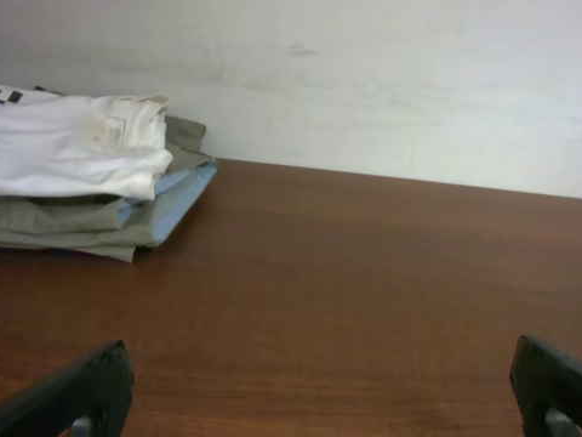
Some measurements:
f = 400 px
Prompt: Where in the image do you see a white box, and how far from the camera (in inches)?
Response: no white box in this image

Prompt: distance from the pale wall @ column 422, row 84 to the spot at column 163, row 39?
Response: 14.7 in

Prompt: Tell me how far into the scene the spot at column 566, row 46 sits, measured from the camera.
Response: 20.0 in

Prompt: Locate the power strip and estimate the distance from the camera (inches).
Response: can't see any power strip

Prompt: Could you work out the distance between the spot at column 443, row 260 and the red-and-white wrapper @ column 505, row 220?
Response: not visible

